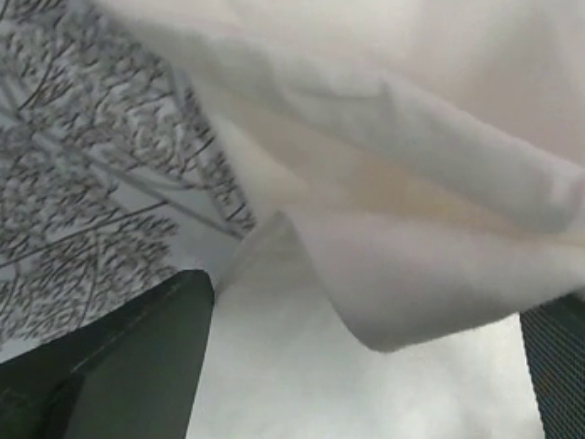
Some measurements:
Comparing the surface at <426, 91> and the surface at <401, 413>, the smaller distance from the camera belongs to the surface at <426, 91>.
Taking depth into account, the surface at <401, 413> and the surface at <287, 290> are 5 centimeters apart.
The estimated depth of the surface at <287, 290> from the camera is 17 centimeters.
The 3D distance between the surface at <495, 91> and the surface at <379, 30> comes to 3 centimeters.
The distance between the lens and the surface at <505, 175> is 13 centimeters.
